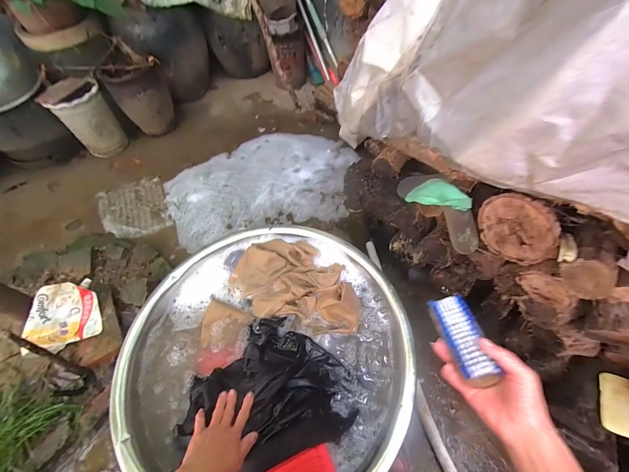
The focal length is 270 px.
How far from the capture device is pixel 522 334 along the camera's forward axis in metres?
0.624

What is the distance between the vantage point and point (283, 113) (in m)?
1.451

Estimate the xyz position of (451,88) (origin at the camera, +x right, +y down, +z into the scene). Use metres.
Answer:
(0.216, -0.233, 0.431)

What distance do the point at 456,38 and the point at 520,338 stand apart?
2.041ft

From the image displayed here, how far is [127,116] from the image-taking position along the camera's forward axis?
1396mm

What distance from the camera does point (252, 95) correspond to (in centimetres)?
159.3

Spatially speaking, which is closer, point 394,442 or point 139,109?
point 394,442

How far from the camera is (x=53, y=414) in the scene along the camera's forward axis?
2.109 ft

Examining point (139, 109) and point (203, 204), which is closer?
point (203, 204)

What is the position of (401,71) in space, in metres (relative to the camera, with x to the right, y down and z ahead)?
(0.162, -0.305, 0.507)

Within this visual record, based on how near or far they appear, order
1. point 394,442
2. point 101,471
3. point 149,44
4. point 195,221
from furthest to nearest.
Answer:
point 149,44 → point 195,221 → point 101,471 → point 394,442

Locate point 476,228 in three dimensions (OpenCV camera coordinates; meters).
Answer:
(0.346, -0.016, 0.585)

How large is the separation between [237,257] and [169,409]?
1.226 ft

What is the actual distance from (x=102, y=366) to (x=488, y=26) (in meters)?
1.057

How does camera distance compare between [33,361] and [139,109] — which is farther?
[139,109]

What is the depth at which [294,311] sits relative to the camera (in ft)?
2.247

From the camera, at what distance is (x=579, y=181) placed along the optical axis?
289 mm

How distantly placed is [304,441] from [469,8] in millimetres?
739

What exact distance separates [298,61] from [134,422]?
1627 millimetres

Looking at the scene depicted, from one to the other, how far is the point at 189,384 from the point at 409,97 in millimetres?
748

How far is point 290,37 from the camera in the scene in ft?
4.497

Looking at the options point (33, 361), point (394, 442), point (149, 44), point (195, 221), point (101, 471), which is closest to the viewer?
point (394, 442)

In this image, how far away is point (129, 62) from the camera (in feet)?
4.331
